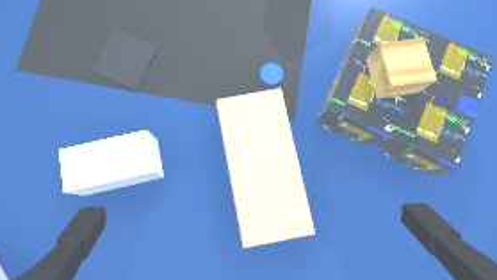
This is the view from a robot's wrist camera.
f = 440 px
1. For this image, determine the depth of the block at (111, 163).
about 33.5 cm
2. The cube at (401, 68) or the coin at (271, 73), which one's closer?
the cube
3. Estimate how far from the lens the surface at (27, 216) is.
about 37.5 cm
